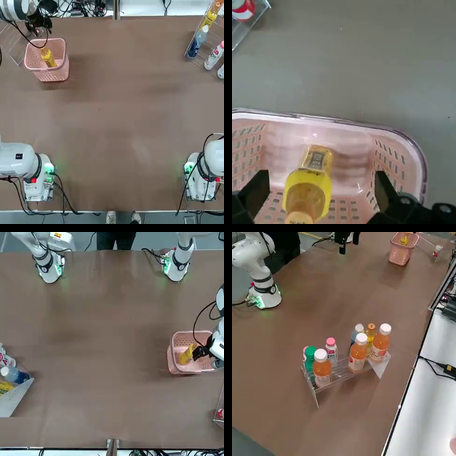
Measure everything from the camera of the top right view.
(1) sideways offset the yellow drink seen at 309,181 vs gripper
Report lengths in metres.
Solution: Left: 0.021 metres
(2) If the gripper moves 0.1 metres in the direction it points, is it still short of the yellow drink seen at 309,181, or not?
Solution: No
